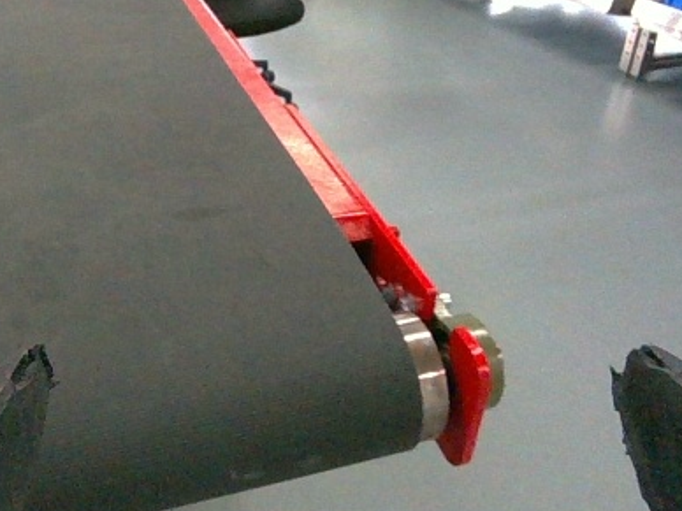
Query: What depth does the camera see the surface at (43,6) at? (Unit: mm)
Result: The camera is 1000 mm from the surface at (43,6).
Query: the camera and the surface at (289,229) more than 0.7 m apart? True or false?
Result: False.
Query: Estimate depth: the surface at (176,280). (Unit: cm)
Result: It's about 47.4 cm away.
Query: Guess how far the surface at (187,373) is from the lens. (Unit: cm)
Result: It's 41.0 cm away.
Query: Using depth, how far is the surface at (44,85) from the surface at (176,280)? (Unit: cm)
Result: I'd say 41.2 cm.
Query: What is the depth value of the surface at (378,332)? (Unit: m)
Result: I'd say 0.453 m.
